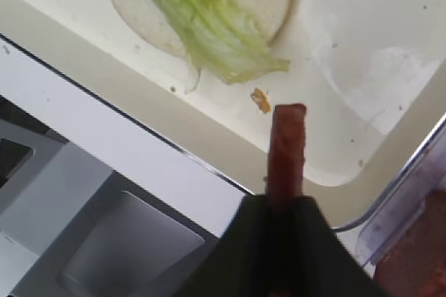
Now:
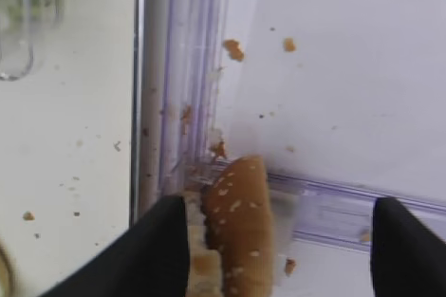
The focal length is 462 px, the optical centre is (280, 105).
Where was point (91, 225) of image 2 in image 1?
out of view
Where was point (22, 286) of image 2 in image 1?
[285, 34]
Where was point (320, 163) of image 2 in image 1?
out of view
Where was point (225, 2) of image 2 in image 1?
out of view
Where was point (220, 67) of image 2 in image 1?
out of view
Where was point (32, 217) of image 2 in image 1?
out of view
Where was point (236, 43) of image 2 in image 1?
out of view
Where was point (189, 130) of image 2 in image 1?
out of view
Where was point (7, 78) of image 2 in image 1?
out of view
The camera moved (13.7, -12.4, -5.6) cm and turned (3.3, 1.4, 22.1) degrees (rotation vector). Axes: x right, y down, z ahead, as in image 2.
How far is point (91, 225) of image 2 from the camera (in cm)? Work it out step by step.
In image 1: out of view, so can't triangulate
Depth by eye ≈ 24.9 cm
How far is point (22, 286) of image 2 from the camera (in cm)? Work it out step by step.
In image 1: (285, 34)
Lens distortion: small
With the camera's turn undone = (285, 34) rotated by (-3.3, -1.4, -22.1) degrees = (252, 66)
Disparity in x = 252 - 22 = 230 px
Pixels from centre = 252 - 280 = -28 px
Depth = (focal length * move right - pixels from centre * move ahead) / disparity = (462 * 13.7 - (-28) * (-5.6)) / 230 = (6329.4 - 156.8) / 230 = 6172.6 / 230 = 26.8 cm
